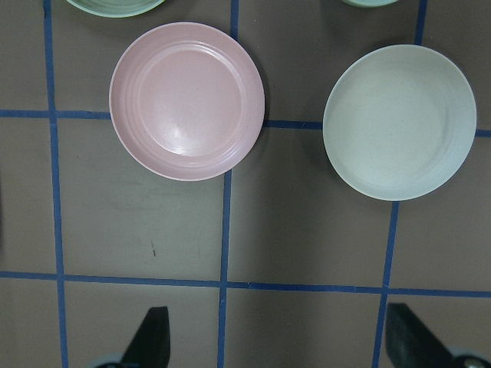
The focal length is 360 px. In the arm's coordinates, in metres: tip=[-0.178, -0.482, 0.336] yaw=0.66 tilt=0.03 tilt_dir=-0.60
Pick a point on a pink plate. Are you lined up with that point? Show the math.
Pink plate: at (186, 92)
Going straight down, the gripper lands at: (255, 191)
Error right in the image ≈ -0.091 m
Error up in the image ≈ 0.138 m
Image right, in the arm's axes = (cos(yaw), sin(yaw)) = (cos(0.66), sin(0.66)) = (0.790, 0.613)
Image up, in the arm's axes = (-sin(yaw), cos(yaw)) = (-0.613, 0.790)
Move = error right × image right + error up × image up = -0.091 × (0.790, 0.613) + 0.138 × (-0.613, 0.790) = (-0.156, 0.053) m
New position = tip + move = (-0.178, -0.482) + (-0.156, 0.053) = (-0.334, -0.429) m
Distance to move = √((-0.156)² + 0.053²) = 0.165 m
Lined up (within 0.02 m)? 0.165 ≥ 0.02, so no
